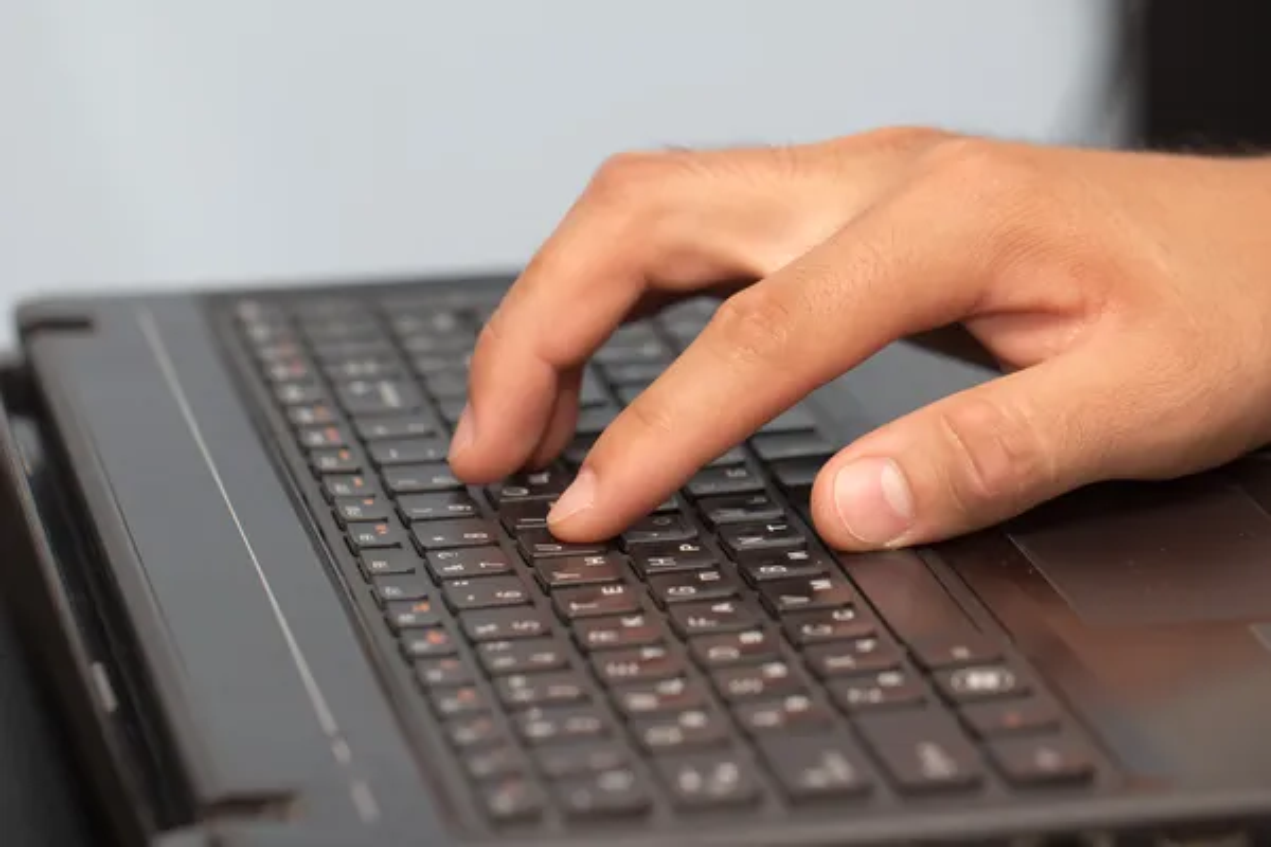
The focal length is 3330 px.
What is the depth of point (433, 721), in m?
0.636
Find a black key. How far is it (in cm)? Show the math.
Location: (922, 750)
Opposite edges: (856, 721), (981, 778)
Span in pixels = sqrt((981 - 856)^2 + (778 - 721)^2) = 137 px
Physical span ≈ 2.6 cm
Depth = focal length * physical span / span in pixels = 3330 * 2.6 / 137 = 63.2 cm
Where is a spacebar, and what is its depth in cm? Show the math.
Location: (907, 593)
Opposite edges: (839, 553), (967, 634)
Span in pixels = sqrt((967 - 839)^2 + (634 - 553)^2) = 151 px
Physical span ≈ 3.1 cm
Depth = focal length * physical span / span in pixels = 3330 * 3.1 / 151 = 68.4 cm
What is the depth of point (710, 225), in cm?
79.7
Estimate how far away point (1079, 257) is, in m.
0.752
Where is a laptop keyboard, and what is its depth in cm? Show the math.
Location: (645, 606)
Opposite edges: (231, 308), (1070, 790)
Span in pixels = sqrt((1070 - 231)^2 + (790 - 308)^2) = 968 px
Physical span ≈ 19.6 cm
Depth = focal length * physical span / span in pixels = 3330 * 19.6 / 968 = 67.4 cm
